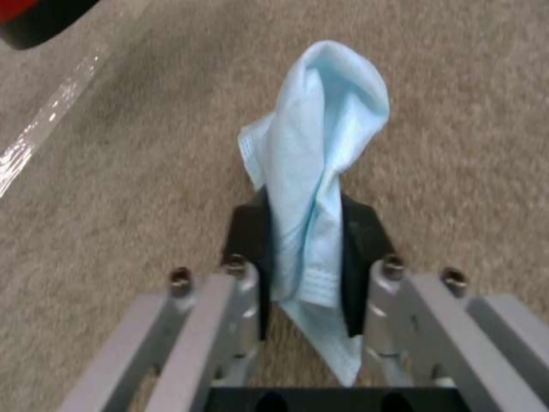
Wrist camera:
How far is it from the pale blue mask located at (315,165) over to the surface at (515,340)? (Unit: centimetres) A rough figure will do. -> Around 6cm
How far is it from the surface at (462,358) over to the surface at (359,321)? (Unit: centimetres) A rough figure will do. -> Around 4cm
How far is it from the surface at (21,161) over to the surface at (337,274)? (Unit: centimetres) A rough figure will do. -> Around 28cm
How far is it from the surface at (473,183) over to the surface at (301,284)? (Unit: centimetres) A rough figure will do. -> Around 9cm
camera to the pale blue mask located at (315,165) distance pls
(Unit: centimetres) A rough figure will do. -> Around 10cm
From the camera, how far is the surface at (359,321)? (Unit: centimetres) A rough figure will do. -> Around 9cm
State how much farther from the camera the surface at (301,284) is than the surface at (462,358). (Unit: centimetres) A rough figure will do. -> Around 5cm
does the surface at (337,274) exceed 6cm in distance from the camera -> Yes
